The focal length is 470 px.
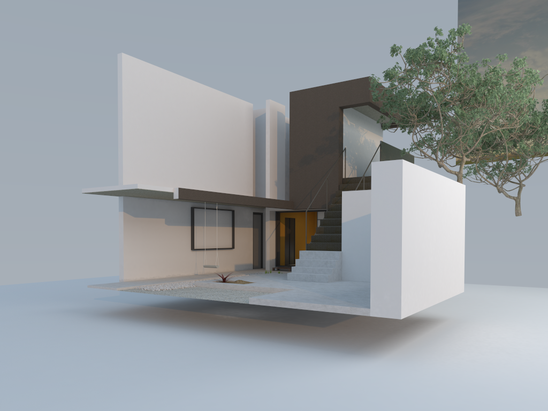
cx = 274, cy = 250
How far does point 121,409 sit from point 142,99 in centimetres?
950

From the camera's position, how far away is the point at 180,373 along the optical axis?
252 inches

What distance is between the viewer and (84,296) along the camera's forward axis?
47.6 feet

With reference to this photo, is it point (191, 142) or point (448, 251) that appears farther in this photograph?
point (191, 142)

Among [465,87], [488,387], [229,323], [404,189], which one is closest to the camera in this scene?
[488,387]

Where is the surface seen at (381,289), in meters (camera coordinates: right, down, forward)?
(1.63, 0.59, 7.16)

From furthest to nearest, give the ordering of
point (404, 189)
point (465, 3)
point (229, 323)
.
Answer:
point (465, 3)
point (229, 323)
point (404, 189)

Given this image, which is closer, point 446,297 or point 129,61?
point 446,297

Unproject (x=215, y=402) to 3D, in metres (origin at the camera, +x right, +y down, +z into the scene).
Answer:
(-0.66, 1.71, 5.32)

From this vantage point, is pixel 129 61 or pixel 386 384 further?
pixel 129 61

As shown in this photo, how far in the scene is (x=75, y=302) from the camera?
13.2 m

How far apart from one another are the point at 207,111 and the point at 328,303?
8987mm

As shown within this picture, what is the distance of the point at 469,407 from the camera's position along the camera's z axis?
16.9 ft

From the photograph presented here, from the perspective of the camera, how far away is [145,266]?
41.6ft

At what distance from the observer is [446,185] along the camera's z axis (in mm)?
9054

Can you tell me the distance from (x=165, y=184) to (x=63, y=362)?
280 inches

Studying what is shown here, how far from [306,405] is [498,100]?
9.46 m

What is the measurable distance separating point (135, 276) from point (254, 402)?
26.0 feet

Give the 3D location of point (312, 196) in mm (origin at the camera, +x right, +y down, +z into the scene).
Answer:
(1214, -1674, 14786)

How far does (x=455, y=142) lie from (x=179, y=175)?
7720 millimetres

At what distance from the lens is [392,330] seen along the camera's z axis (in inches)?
368

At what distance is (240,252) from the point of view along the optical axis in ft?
52.9

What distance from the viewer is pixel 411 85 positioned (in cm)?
1322
